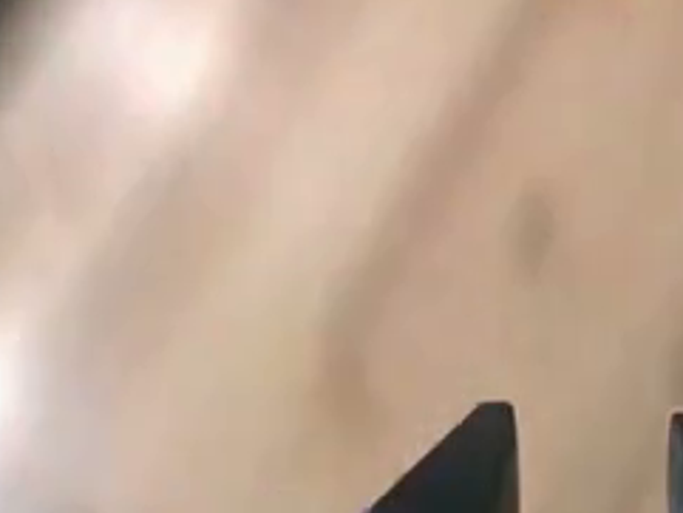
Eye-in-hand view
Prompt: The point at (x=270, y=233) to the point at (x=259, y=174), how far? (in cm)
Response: approx. 2.4 cm

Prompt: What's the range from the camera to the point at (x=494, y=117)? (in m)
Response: approx. 0.307 m

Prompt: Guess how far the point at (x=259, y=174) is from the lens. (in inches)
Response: approx. 13.8 in

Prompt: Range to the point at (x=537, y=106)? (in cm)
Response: approx. 30.1 cm

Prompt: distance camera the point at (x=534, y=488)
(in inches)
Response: approx. 10.6 in

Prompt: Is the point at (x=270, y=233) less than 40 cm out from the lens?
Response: yes

